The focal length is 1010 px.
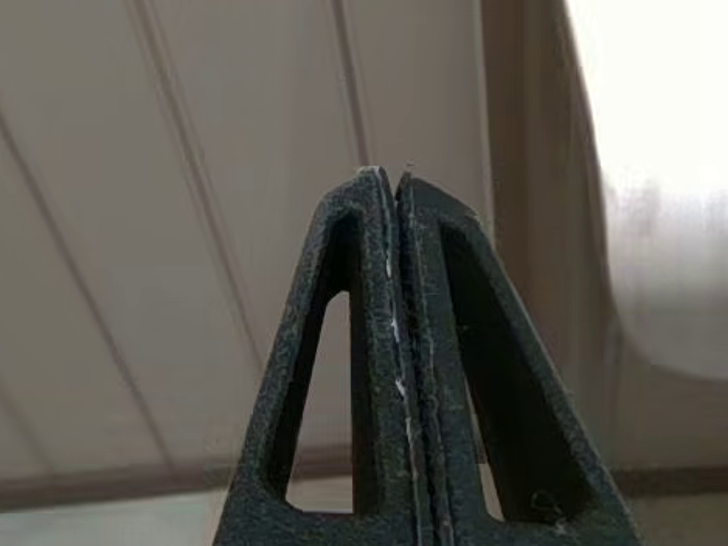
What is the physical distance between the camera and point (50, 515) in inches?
46.05

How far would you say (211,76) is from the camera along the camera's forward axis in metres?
0.674

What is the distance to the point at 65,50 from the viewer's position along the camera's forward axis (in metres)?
0.655

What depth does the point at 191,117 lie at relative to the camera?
0.703 meters

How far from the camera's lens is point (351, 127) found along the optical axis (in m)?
0.721
